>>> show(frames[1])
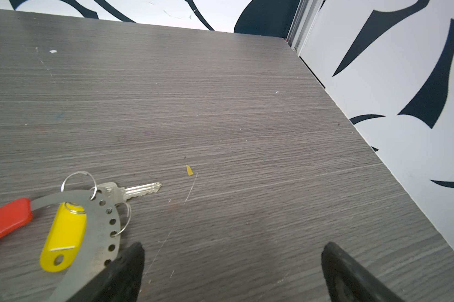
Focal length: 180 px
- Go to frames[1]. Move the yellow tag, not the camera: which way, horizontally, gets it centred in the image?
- Right
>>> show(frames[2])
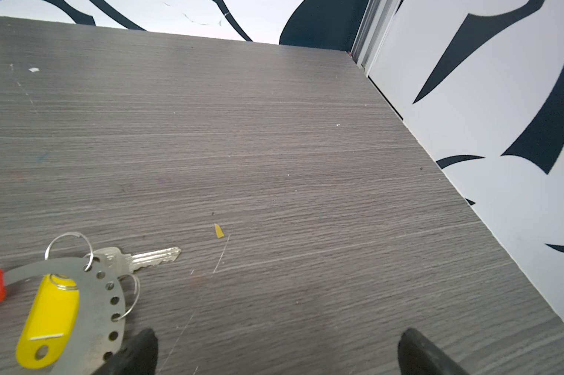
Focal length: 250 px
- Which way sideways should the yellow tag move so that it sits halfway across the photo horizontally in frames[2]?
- Right
